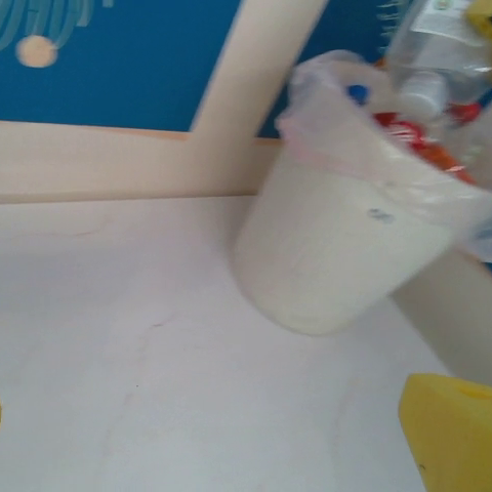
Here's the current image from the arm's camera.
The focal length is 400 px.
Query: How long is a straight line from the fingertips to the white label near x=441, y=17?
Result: Approximately 17in.
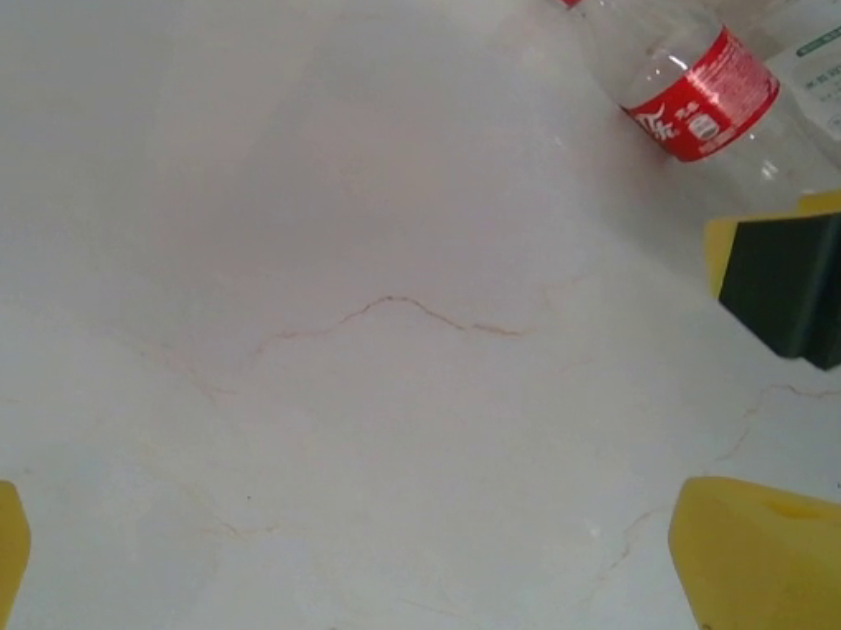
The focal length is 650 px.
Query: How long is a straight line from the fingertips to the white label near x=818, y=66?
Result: Approximately 18in.
